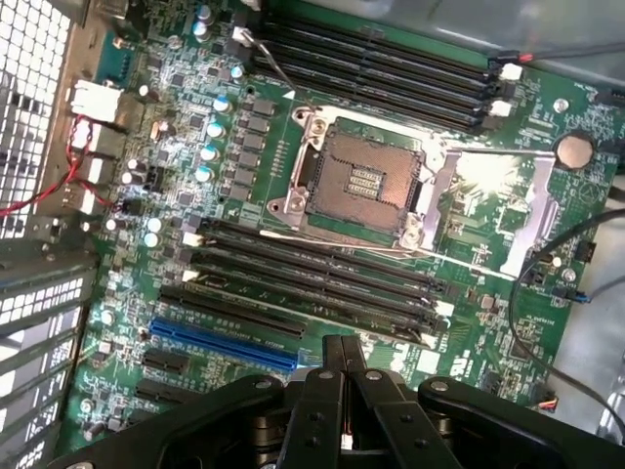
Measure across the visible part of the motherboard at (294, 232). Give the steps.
Actual span ≈ 24.0 cm
Endpoints: (83, 223), (542, 243)
Apparent span = sqrt((542 - 83)^2 + (243 - 223)^2) = 459 px
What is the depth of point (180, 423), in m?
0.085
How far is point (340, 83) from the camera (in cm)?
22.2
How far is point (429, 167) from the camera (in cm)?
22.4
